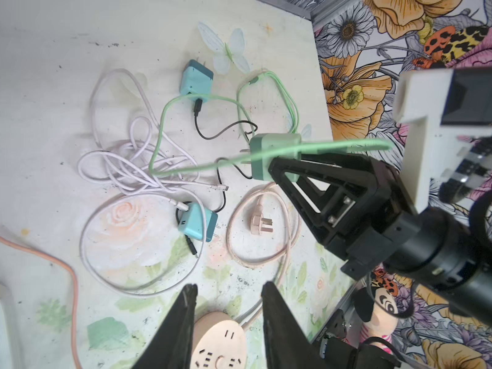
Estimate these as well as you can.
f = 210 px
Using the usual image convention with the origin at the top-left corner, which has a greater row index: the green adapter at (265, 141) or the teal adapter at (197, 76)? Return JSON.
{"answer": "the green adapter"}
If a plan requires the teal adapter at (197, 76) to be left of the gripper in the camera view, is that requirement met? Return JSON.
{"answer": "yes"}
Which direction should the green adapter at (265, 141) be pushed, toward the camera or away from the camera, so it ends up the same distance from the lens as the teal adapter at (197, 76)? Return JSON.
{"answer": "away from the camera"}
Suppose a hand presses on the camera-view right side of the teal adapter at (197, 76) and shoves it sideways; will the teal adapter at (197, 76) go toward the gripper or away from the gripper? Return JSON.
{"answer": "away from the gripper"}
